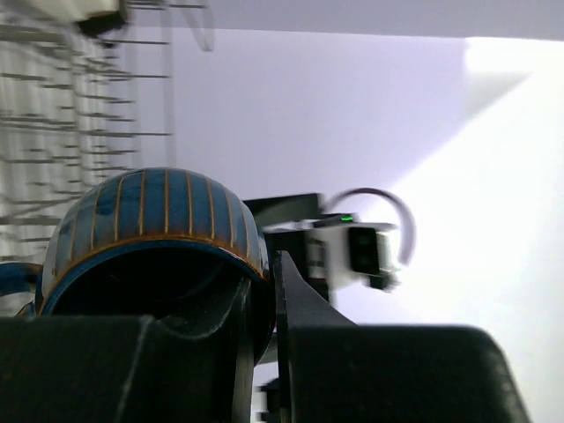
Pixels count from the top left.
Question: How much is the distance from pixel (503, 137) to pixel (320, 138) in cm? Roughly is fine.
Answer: About 47 centimetres

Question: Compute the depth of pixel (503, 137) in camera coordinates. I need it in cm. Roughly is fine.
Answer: About 87 centimetres

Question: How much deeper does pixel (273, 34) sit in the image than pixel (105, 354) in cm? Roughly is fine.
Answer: About 79 centimetres

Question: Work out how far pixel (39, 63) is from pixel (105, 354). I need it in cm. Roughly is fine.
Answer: About 60 centimetres

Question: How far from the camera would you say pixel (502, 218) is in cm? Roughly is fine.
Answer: About 88 centimetres

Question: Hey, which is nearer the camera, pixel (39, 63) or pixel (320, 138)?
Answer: Pixel (39, 63)

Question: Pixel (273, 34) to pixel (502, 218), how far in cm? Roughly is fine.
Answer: About 74 centimetres

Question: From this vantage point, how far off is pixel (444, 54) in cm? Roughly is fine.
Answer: About 84 centimetres

